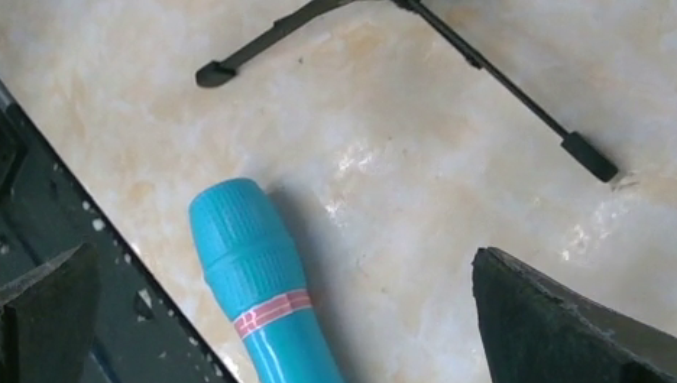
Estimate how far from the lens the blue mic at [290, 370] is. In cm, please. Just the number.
26.9
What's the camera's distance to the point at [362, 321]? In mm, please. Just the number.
291
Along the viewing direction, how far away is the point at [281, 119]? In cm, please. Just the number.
32.3
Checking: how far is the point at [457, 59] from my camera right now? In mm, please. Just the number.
275
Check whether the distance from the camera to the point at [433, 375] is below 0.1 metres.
no
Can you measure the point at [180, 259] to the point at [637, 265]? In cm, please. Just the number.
23.3
